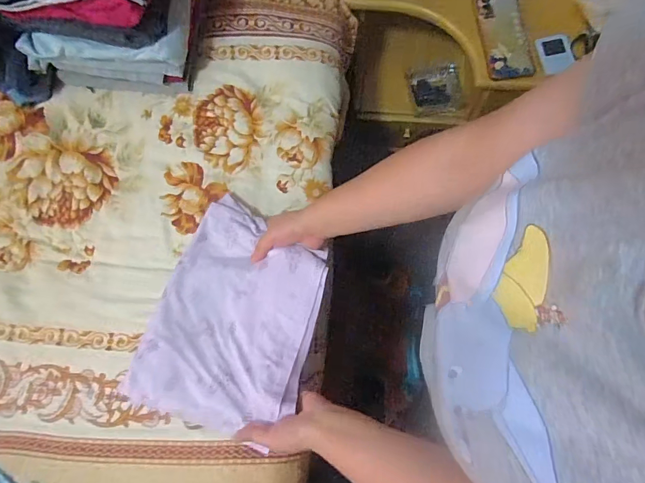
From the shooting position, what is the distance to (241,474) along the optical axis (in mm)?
538

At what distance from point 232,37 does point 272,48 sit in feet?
0.235

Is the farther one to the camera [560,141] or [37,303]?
[37,303]

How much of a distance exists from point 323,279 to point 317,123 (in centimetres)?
26.1

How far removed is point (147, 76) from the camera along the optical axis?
63.2 centimetres

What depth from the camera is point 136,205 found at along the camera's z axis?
0.637m

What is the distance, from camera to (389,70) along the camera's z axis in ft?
2.858

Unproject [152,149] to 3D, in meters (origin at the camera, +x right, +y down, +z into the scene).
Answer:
(-0.271, -0.148, 0.648)

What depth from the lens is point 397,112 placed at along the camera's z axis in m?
0.838

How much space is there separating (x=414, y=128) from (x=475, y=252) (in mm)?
618

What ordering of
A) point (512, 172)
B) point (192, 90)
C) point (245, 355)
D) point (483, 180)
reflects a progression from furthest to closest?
point (192, 90) > point (245, 355) > point (483, 180) > point (512, 172)

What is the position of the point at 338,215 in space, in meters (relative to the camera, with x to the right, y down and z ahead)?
(0.020, -0.031, 0.475)

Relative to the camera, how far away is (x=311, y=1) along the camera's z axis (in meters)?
0.684

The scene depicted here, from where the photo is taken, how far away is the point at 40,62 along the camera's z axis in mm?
621

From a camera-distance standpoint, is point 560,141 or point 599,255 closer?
point 599,255

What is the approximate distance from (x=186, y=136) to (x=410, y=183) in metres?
0.401

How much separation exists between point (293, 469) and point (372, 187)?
15.77 inches

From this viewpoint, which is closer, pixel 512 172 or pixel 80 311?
pixel 512 172

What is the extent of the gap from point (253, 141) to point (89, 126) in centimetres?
28.0

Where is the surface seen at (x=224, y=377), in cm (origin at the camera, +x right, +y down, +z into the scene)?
(-12.7, 17.9, 53.0)

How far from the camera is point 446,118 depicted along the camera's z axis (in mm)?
828

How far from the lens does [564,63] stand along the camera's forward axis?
648 mm

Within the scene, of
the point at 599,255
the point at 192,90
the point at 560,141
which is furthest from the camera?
the point at 192,90
